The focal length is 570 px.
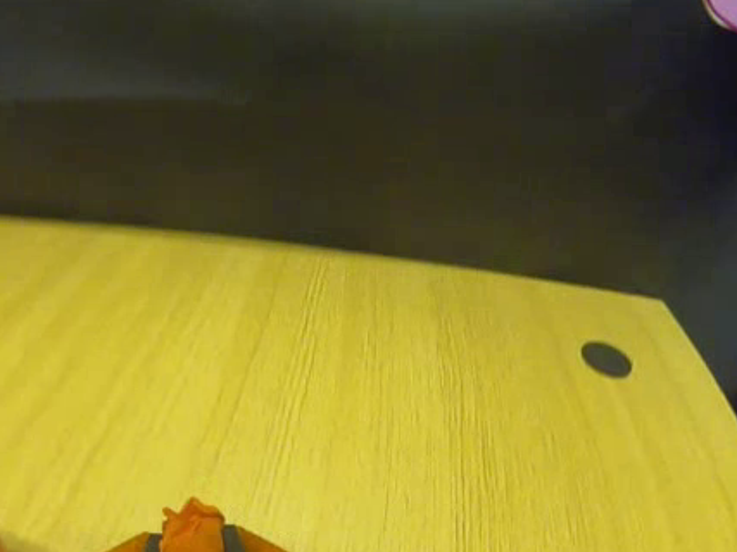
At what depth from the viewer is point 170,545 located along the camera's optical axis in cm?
11.5

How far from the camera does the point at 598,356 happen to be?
0.51 metres

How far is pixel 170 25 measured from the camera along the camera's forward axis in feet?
1.36

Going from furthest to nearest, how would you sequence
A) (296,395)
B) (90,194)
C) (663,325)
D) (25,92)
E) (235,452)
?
(663,325) > (90,194) > (25,92) > (296,395) > (235,452)

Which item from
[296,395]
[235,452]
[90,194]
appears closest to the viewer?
[235,452]

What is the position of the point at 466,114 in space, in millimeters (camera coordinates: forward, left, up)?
(477, -96, 162)

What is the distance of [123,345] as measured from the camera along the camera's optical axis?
15.68 inches

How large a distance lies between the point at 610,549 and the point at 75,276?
0.53m

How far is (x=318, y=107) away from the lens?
1.552 feet

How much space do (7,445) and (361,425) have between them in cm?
24.2

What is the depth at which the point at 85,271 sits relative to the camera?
1.581 feet

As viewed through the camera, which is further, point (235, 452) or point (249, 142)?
point (249, 142)

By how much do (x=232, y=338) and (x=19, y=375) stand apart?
0.17 metres

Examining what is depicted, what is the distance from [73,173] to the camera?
1.662 feet

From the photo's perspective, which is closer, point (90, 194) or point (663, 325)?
point (90, 194)

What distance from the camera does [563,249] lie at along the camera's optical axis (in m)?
0.58

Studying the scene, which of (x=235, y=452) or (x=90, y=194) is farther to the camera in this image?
(x=90, y=194)

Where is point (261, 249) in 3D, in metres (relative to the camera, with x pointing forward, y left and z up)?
(0.578, 0.113, 0.033)

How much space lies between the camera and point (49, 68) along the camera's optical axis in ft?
1.40

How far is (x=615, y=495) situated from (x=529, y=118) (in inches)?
14.07

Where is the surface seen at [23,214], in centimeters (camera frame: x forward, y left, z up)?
(53.8, 38.7, 8.8)

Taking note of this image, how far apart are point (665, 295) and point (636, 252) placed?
97mm

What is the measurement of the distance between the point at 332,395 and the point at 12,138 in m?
0.43
